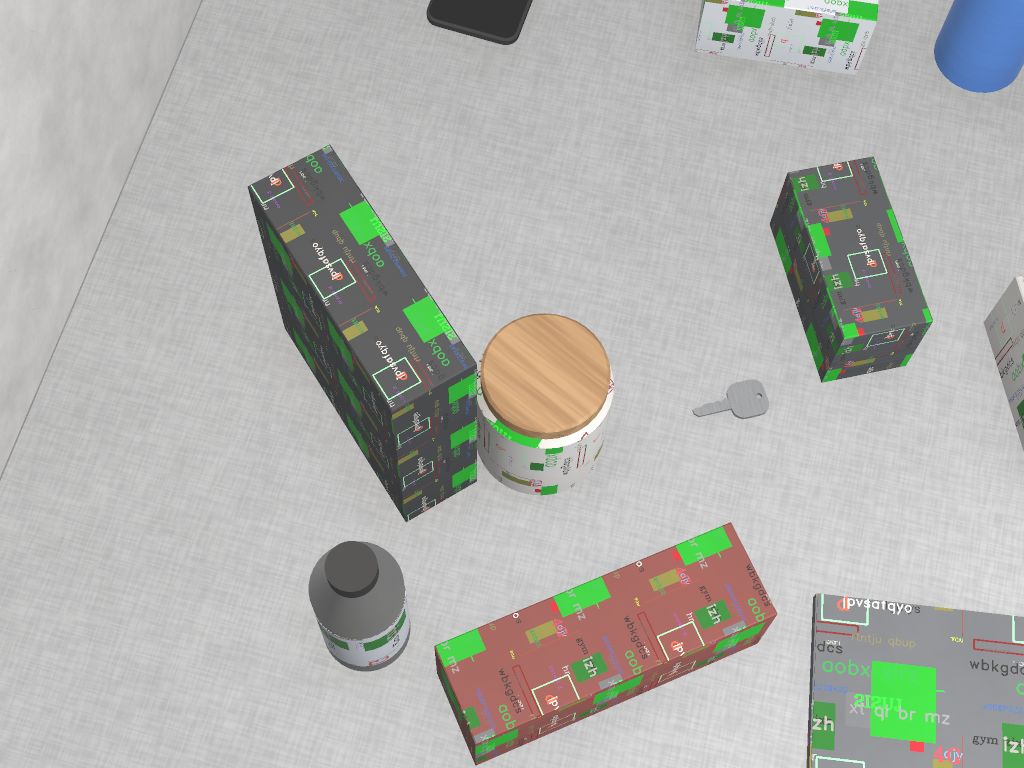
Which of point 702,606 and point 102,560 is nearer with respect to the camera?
point 702,606

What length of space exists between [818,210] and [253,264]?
39.6 cm

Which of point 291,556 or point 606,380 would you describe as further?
point 291,556

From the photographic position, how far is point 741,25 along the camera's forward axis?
3.826 ft

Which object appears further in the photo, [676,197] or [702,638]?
[676,197]

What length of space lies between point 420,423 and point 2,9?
56.6 centimetres

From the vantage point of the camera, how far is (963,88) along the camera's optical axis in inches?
47.10

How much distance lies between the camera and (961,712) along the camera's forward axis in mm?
999

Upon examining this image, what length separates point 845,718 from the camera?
99.6 centimetres

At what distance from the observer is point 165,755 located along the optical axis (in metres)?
0.99

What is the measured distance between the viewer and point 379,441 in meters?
0.97

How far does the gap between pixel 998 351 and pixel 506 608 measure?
38.7 cm

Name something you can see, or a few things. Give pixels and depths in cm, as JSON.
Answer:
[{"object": "box", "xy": [603, 642], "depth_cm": 94.7}]

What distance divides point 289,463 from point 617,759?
29.2cm

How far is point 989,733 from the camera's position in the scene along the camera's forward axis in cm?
99.5

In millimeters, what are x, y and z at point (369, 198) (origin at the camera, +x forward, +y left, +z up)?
(1149, 103, 135)

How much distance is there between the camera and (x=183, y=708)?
39.42 inches

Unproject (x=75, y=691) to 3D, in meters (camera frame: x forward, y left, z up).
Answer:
(1.004, 0.277, -0.195)
